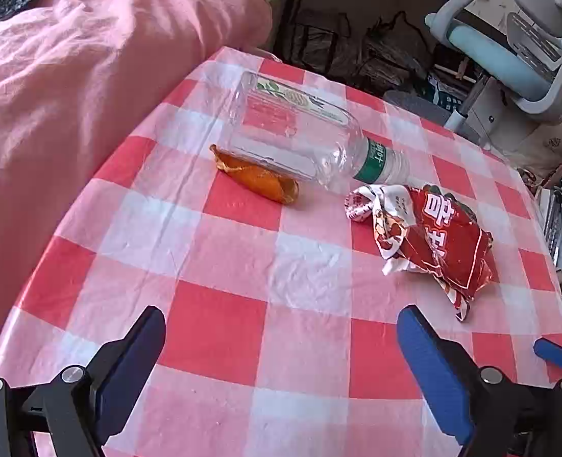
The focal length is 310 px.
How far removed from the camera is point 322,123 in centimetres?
22.1

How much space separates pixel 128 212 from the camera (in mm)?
197

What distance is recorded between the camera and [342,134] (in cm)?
22.8

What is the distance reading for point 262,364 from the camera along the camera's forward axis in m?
0.167

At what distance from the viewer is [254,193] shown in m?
0.240

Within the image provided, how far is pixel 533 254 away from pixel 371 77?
1.177 metres

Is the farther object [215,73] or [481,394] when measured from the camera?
[215,73]

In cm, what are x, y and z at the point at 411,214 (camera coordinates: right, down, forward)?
(9.9, -1.0, 22.5)

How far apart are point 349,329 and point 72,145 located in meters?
0.245

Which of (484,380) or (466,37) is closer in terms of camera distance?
(484,380)

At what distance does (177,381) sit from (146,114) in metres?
0.231

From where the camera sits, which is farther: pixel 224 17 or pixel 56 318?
pixel 224 17

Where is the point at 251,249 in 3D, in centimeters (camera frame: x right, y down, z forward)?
(-2.0, 1.4, 21.0)

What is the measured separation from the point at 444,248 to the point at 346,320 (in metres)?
0.105

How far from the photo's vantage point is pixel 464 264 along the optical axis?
8.94 inches

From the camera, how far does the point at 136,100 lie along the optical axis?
0.828 feet

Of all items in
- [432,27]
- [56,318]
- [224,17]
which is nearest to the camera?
[56,318]

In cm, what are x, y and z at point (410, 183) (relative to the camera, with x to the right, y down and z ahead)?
(13.0, -4.5, 29.7)

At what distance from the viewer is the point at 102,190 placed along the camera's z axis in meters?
0.198

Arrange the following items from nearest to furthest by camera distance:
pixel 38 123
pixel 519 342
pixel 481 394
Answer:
pixel 481 394, pixel 38 123, pixel 519 342

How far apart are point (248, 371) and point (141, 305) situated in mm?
72

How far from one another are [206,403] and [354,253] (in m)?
0.147

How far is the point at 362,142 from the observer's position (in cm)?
23.8
